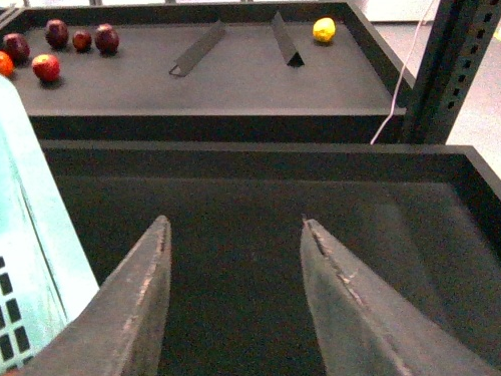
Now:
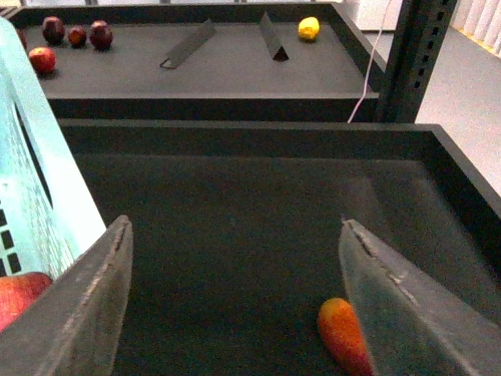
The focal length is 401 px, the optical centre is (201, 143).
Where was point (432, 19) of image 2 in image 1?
[471, 38]
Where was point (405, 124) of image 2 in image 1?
[435, 146]
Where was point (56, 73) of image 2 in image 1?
[61, 82]
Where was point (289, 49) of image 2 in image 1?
[304, 54]
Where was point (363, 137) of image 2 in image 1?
[389, 160]
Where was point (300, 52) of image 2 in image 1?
[315, 56]
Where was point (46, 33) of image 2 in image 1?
[49, 37]
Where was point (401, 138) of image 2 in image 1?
[431, 162]
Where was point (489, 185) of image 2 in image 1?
out of view
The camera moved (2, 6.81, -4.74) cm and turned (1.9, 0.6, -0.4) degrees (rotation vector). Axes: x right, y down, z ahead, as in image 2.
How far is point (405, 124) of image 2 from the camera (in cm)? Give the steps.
In image 1: (435, 146)
Lens distortion: small
Without the rotation = (435, 146) rotated by (-1.9, -0.6, 0.4) degrees = (430, 161)
Parallax in y = 161 − 124 = 37 px
Pixels from centre = 161 − 143 = 18 px
Depth = (focal length × move down − pixels from centre × move ahead) / parallax = (401 × 6.81 − 18 × (-4.74)) / 37 = (2730.81 − (-85.32)) / 37 = 2816.13 / 37 = 76.1 cm
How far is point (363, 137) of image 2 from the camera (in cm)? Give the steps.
In image 1: (389, 160)
Lens distortion: small
Without the rotation = (389, 160) rotated by (-1.9, -0.6, 0.4) degrees = (384, 175)
Parallax in y = 175 − 137 = 38 px
Pixels from centre = 175 − 143 = 32 px
Depth = (focal length × move down − pixels from centre × move ahead) / parallax = (401 × 6.81 − 32 × (-4.74)) / 38 = (2730.81 − (-151.68)) / 38 = 2882.49 / 38 = 75.9 cm
